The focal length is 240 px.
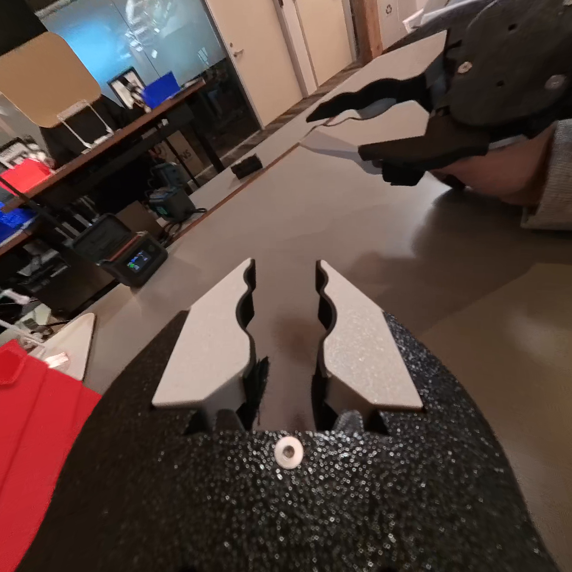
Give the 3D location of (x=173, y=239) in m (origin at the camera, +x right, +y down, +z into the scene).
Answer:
(-0.202, -0.083, 0.431)

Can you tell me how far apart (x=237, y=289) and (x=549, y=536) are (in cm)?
15.1

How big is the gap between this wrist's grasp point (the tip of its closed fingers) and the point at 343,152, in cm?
9.6

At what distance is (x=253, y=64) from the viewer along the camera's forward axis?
336.9 centimetres

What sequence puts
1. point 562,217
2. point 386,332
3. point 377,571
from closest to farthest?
point 377,571 < point 386,332 < point 562,217

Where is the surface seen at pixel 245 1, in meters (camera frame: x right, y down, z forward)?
(-0.519, -3.601, 3.039)

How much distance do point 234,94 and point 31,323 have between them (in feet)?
13.61

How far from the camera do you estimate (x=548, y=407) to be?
0.11 metres

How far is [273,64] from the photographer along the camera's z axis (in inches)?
138.19

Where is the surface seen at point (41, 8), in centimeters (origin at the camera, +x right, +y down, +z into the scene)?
(-233.9, -265.8, 229.9)

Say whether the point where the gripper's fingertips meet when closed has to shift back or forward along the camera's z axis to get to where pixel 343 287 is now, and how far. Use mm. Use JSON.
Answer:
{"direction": "back", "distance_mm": 44}

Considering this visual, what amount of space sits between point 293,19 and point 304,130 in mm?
4438

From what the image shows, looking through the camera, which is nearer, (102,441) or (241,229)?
(102,441)

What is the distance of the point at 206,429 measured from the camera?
0.07 metres

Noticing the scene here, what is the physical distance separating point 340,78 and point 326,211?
15.774ft

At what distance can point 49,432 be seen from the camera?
5.52 inches

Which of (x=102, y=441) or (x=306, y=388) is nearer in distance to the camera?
(x=102, y=441)

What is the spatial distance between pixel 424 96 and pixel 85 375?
0.41 metres

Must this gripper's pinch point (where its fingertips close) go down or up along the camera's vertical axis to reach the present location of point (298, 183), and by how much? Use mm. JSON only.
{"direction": "up", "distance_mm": 143}

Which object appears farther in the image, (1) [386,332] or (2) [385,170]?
(2) [385,170]

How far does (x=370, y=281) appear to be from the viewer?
19.7 cm

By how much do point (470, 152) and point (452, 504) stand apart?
0.534ft

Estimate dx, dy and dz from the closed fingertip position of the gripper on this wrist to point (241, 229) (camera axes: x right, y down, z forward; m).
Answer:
(-0.064, -0.066, 0.195)

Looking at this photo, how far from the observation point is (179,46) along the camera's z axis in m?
2.91

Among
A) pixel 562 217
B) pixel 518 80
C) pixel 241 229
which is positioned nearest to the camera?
pixel 518 80

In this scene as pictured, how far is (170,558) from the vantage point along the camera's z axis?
37 mm

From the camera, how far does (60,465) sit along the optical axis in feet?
0.45
